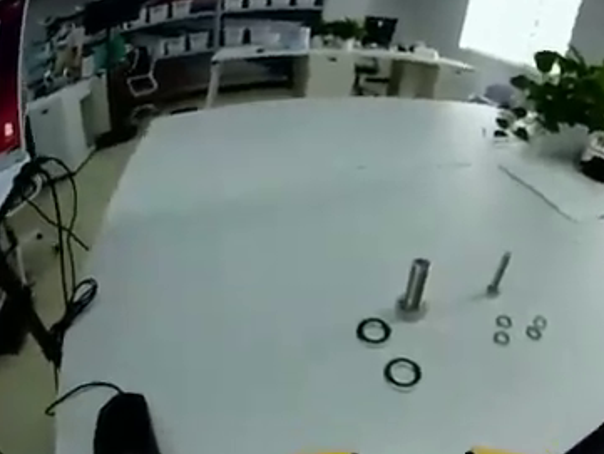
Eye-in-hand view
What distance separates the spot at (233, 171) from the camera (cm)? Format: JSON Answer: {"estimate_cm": 67.5}
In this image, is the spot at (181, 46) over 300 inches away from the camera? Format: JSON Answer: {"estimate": false}
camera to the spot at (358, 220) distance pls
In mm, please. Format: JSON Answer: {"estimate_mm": 518}
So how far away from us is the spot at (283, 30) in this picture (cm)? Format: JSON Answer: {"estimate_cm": 311.8}
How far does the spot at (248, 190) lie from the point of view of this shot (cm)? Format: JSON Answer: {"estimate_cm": 60.8}
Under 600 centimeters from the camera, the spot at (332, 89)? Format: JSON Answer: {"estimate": true}
